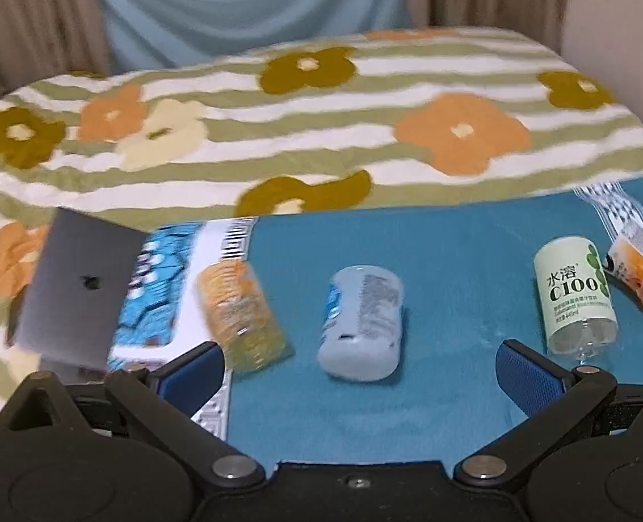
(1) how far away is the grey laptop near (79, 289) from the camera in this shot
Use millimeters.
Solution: 601 millimeters
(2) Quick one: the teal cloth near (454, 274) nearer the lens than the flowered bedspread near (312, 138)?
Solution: yes
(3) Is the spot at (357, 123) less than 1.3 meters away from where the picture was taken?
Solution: yes
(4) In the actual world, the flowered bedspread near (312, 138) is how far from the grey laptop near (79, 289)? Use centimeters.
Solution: 54.3 centimeters
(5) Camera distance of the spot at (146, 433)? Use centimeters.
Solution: 7.4 centimeters
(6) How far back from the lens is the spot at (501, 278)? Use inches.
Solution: 14.5 inches
